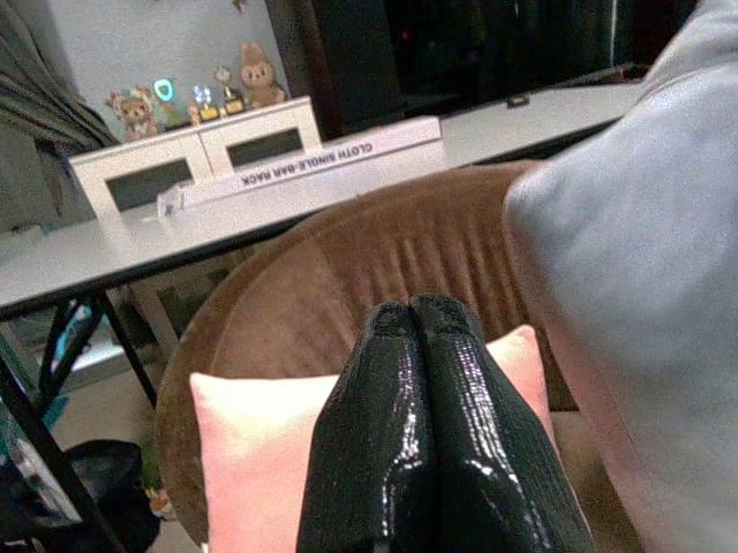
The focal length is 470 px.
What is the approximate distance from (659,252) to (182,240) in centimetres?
78.9

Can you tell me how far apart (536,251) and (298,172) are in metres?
0.979

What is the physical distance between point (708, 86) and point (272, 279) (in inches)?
22.26

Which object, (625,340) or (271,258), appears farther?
(271,258)

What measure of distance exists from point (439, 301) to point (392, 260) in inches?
25.38

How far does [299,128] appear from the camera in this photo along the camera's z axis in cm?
142.5

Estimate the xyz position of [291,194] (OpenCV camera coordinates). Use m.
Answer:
(-0.168, -0.169, 1.000)

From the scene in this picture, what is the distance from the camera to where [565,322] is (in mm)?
263

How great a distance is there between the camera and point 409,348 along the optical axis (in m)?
0.075

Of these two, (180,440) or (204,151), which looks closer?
(180,440)

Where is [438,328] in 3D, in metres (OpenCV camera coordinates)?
(0.011, 0.009, 0.077)

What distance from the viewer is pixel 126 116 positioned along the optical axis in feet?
4.803

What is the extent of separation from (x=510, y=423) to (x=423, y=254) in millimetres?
672

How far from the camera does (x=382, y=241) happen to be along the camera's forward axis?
737mm

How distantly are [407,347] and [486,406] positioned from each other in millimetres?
16

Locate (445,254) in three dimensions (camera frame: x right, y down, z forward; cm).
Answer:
(11.6, -3.0, 72.6)

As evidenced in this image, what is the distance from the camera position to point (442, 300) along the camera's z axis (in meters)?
0.086

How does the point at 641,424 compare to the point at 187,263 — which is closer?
the point at 641,424

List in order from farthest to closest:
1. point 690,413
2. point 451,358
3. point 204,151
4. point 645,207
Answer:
point 204,151, point 690,413, point 645,207, point 451,358

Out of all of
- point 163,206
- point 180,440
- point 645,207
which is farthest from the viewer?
point 163,206

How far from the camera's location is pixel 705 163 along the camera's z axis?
0.226 meters

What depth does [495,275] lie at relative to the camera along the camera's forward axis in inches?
28.05

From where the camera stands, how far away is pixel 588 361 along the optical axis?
0.920ft
